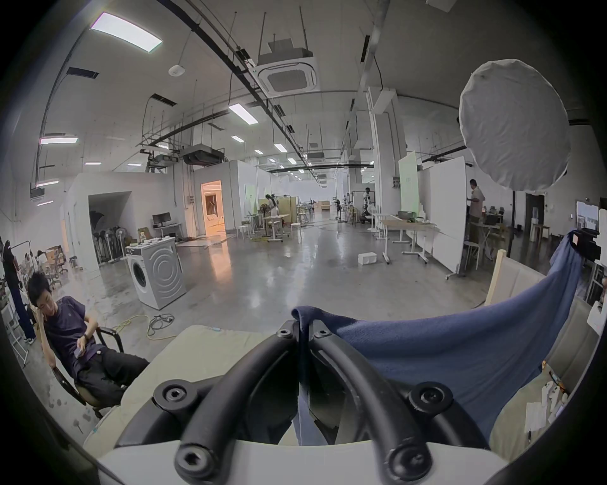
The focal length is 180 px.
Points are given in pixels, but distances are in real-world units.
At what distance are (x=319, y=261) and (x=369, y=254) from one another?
0.951 m

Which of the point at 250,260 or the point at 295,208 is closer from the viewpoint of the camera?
the point at 250,260

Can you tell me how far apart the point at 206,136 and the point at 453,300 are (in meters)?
8.148

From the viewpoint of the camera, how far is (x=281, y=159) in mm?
7225

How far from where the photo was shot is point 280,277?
2838mm

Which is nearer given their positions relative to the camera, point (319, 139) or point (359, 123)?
point (359, 123)

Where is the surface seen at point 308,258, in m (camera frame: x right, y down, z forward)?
(0.097, 0.316, 3.664)

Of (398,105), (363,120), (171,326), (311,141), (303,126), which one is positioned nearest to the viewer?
(171,326)

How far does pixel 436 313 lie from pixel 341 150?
707.8 centimetres

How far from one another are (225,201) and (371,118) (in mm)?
6203

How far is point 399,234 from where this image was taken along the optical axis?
15.345 feet

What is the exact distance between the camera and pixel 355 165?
6548 millimetres

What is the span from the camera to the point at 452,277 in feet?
6.996

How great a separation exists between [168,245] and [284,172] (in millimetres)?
5883

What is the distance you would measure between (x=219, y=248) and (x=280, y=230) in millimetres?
2134

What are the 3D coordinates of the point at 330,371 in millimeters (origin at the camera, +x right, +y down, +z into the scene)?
(12, 57, 67)

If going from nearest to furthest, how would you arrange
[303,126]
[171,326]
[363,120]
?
[171,326] → [363,120] → [303,126]

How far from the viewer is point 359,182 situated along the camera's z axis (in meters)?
6.707

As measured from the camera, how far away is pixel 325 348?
0.242 ft

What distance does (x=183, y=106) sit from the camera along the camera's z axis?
3.386 metres

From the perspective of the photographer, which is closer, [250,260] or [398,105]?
[250,260]

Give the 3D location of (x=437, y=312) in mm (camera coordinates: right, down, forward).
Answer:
(1425, 738, 1485)

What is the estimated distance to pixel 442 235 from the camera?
2527 millimetres
